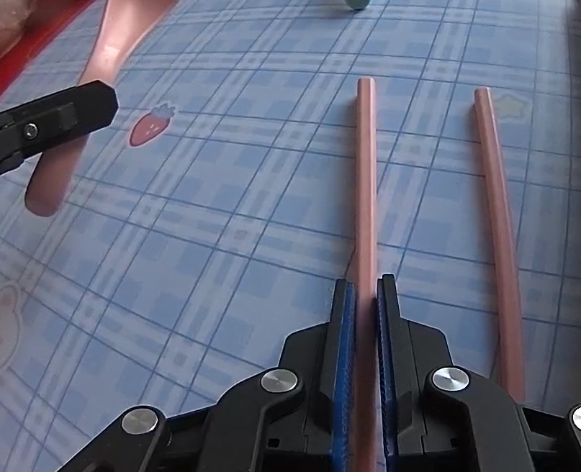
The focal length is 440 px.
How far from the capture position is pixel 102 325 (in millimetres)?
161

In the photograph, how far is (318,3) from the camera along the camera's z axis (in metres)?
0.24

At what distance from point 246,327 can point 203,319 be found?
0.02 metres

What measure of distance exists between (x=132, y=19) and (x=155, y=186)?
7.6 cm

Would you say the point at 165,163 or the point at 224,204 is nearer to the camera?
the point at 224,204

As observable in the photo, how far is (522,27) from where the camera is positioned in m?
0.18

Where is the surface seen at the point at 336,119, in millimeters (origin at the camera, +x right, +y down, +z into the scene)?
(19, -49, 181)

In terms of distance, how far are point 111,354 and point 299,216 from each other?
88 mm

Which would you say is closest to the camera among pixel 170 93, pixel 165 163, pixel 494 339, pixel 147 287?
pixel 494 339

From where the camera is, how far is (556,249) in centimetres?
12.2

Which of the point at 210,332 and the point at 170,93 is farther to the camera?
the point at 170,93

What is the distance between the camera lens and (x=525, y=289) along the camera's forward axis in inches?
4.69

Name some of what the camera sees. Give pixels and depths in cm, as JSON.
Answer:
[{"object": "blue plaid mat", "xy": [227, 157], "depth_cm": 18.8}]

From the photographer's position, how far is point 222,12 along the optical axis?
0.896 feet

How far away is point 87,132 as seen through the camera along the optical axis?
0.16 metres

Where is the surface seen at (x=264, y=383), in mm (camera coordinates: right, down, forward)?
(-6, 28, 83)

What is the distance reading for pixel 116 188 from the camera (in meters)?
0.20

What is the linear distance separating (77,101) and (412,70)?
143mm
